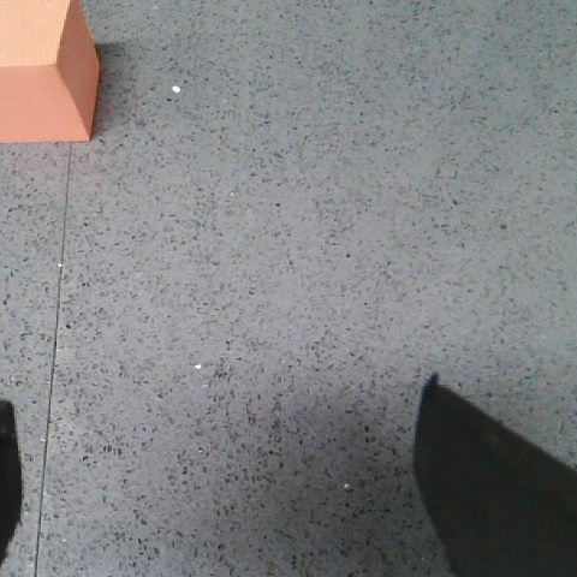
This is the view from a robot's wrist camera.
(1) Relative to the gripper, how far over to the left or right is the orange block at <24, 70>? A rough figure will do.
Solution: left: 10 cm
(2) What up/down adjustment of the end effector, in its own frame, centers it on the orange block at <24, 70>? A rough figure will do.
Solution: up: 6 cm
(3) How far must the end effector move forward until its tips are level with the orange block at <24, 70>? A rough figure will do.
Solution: approx. 22 cm
